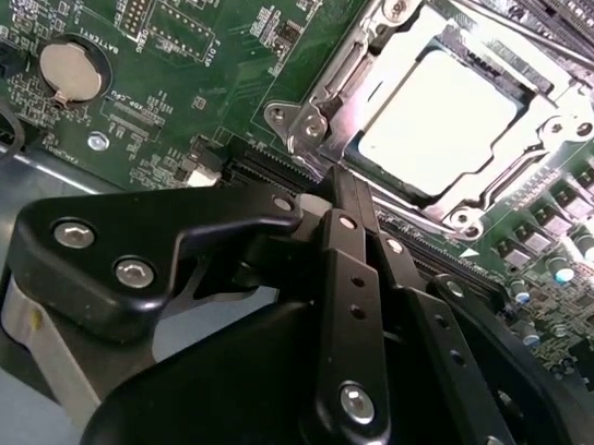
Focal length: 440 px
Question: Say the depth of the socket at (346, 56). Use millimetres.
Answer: Roughly 136mm.

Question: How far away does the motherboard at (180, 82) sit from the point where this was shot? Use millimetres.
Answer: Roughly 150mm.

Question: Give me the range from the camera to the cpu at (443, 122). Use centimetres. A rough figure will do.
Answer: Roughly 14cm.

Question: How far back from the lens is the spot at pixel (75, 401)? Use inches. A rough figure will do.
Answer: Roughly 3in.

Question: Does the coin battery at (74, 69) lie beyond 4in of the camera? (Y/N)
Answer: Y.

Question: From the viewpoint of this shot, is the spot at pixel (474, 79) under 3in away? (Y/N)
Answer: N.

